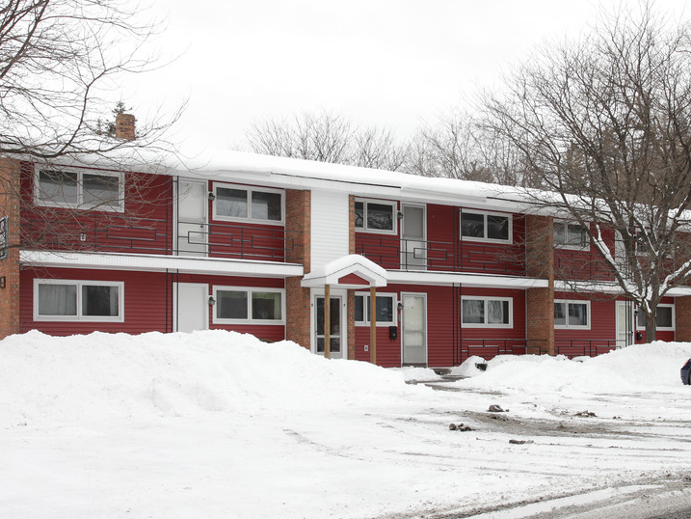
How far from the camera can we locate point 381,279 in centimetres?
2608

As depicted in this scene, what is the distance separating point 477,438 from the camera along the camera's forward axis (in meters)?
12.1

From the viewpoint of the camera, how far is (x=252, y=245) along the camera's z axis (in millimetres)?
26288

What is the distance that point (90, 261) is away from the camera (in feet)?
74.5

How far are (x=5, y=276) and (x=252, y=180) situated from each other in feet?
21.8

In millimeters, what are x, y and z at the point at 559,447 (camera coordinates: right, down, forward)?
(2629, 2304, 11331)

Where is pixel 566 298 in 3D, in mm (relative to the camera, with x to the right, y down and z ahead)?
(7794, 1381, 32440)

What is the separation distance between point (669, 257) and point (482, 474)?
2047 centimetres

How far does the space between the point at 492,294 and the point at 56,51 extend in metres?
19.0

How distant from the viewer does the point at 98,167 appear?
63.4 ft

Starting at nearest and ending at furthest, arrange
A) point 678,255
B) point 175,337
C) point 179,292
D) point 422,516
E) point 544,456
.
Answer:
point 422,516 < point 544,456 < point 175,337 < point 179,292 < point 678,255

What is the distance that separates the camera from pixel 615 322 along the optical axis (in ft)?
112

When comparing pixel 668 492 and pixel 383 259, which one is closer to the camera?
pixel 668 492

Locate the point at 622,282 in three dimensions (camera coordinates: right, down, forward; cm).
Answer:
(810, 67, 2681)

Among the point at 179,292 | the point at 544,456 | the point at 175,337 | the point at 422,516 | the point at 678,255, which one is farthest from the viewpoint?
the point at 678,255

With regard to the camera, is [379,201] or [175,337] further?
[379,201]

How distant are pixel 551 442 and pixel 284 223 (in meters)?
16.2

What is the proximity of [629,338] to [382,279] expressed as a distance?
1294cm

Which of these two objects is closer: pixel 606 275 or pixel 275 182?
pixel 275 182

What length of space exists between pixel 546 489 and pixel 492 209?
74.9 feet

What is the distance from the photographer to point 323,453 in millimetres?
10794

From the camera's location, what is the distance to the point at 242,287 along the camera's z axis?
2624 cm

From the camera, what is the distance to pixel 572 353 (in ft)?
107
